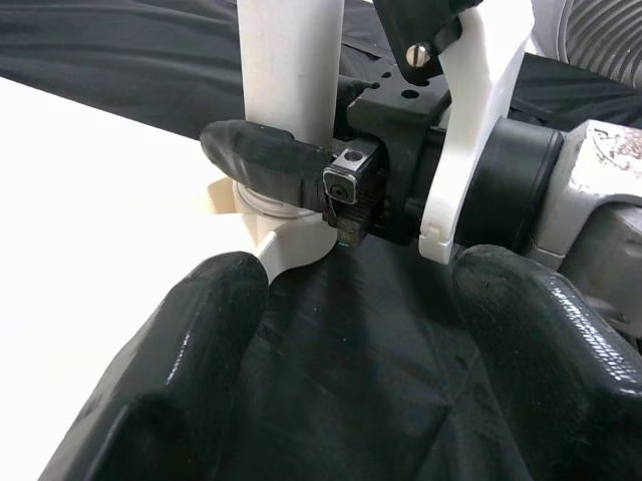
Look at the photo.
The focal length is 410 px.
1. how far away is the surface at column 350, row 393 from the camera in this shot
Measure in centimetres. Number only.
16.1
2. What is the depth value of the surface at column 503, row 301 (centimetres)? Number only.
7.8
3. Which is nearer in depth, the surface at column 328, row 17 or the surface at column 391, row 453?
surface at column 328, row 17
